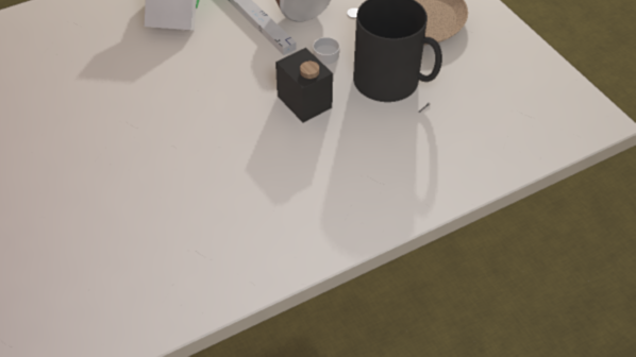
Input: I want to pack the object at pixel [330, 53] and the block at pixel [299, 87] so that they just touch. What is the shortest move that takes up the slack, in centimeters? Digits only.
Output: 4.3
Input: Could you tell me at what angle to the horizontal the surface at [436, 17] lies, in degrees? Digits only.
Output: 0
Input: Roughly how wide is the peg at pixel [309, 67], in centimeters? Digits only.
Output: 2.5
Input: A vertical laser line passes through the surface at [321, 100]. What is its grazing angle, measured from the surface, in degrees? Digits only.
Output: 0
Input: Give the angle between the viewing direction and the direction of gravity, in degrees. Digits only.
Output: 39
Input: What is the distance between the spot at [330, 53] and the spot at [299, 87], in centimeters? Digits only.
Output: 14.9
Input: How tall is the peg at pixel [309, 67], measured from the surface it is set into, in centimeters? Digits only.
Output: 0.8
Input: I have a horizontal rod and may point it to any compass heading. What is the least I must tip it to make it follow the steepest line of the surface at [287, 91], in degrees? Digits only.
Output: 90
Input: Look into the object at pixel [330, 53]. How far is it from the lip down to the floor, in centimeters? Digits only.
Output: 1.4
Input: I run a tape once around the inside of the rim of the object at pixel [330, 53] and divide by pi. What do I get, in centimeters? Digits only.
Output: 3.7
